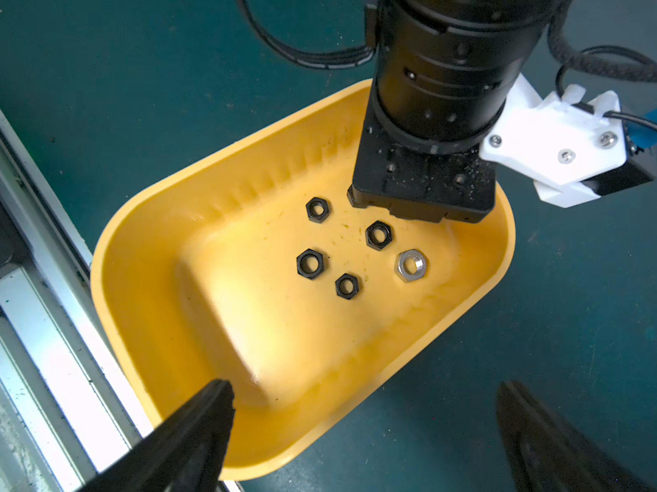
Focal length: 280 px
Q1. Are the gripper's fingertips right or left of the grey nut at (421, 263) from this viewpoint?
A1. left

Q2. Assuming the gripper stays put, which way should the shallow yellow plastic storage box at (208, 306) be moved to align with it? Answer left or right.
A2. right

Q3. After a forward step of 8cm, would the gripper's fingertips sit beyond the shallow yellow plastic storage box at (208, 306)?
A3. no

